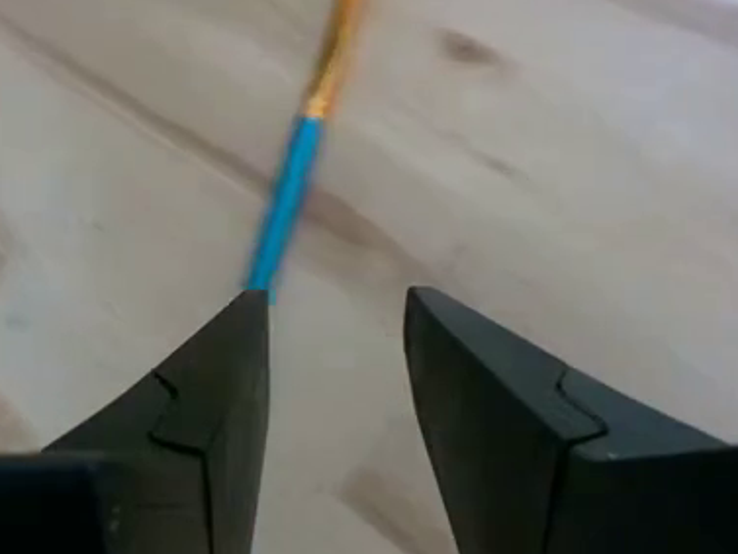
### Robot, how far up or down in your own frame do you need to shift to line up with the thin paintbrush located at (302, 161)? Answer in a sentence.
From the hand camera's perspective, the thin paintbrush located at (302, 161) is offset from the gripper centerline by 0.2 cm up.

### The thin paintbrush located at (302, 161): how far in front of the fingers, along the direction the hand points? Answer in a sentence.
For the fingertips to be even with the thin paintbrush located at (302, 161), the arm must advance 9.3 cm.

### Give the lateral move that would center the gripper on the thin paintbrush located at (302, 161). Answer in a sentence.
The off-center distance of the thin paintbrush located at (302, 161) from the gripper centerline is 0.6 cm left.

